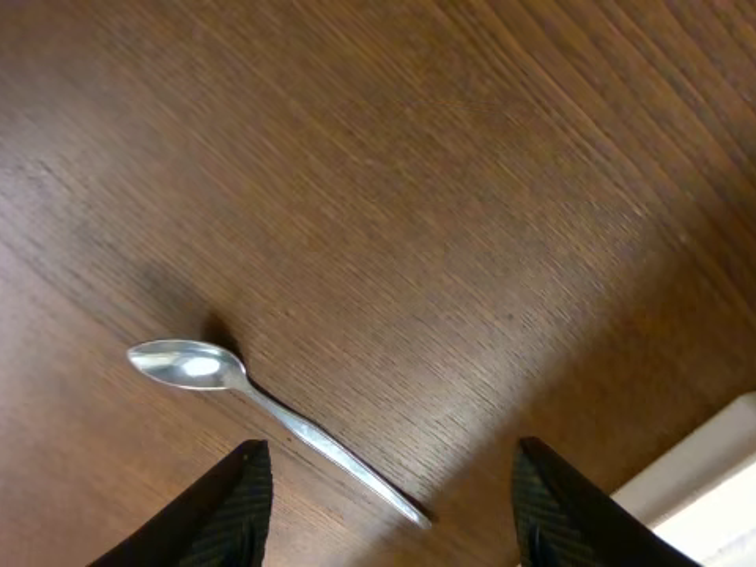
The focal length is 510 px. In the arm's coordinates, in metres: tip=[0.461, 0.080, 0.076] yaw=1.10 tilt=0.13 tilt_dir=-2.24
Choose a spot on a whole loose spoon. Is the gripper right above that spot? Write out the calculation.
Whole loose spoon: pixel (318, 440)
Going straight down, the gripper lands at: (426, 283)
Error right in the picture ~ -0.041 m
Error up in the picture ~ -0.074 m
Picture right, in the arm's axes = (cos(yaw), sin(yaw)) = (cos(1.10), sin(1.10)) = (0.454, 0.891)
Picture up, in the arm's axes = (-sin(yaw), cos(yaw)) = (-0.891, 0.454)
Move = error right * picture right + error up * picture up = -0.041 * (0.454, 0.891) + (-0.074) * (-0.891, 0.454) = (0.047, -0.070) m
New position = tip + move = (0.461, 0.080) + (0.047, -0.070) = (0.508, 0.010) m
Length of the move = sqrt(0.047**2 + (-0.070)**2) = 0.084 m
Lined up (within 0.02 m)? 0.084 >= 0.02, so no
